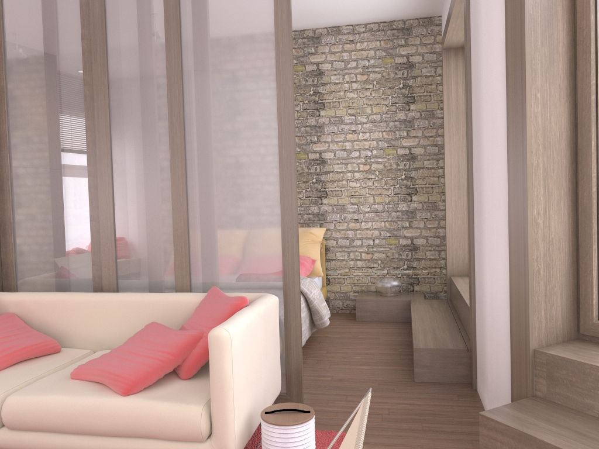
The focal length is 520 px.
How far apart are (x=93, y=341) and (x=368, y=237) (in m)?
3.43

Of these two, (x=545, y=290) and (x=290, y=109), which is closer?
(x=545, y=290)

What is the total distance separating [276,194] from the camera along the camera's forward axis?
3129 mm

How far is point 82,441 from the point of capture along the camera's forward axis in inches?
89.4

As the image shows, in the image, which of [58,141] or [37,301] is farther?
[58,141]

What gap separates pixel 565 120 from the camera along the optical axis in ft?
8.96

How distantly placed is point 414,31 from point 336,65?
92 cm

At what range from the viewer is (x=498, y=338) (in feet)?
9.30

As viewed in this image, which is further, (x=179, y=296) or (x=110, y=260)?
(x=110, y=260)

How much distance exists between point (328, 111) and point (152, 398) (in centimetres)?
428

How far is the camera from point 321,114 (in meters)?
5.89

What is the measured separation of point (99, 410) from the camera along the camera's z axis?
223cm

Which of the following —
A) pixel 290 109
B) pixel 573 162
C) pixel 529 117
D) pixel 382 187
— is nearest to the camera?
pixel 529 117

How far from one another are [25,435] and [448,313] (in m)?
3.46

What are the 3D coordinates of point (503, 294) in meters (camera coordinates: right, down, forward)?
(1.10, 0.38, 2.79)

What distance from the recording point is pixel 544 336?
268 cm

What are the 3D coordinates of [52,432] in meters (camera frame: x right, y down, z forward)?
(-1.10, 0.93, 2.32)

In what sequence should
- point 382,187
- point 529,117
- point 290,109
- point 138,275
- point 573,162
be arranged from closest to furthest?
point 529,117 < point 573,162 < point 290,109 < point 138,275 < point 382,187

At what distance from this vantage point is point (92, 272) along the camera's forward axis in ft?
11.5

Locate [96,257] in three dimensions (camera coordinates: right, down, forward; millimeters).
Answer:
(-1357, 221, 3474)

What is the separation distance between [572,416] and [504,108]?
1545mm

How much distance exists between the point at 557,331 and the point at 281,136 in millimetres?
1861

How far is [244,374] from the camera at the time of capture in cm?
229
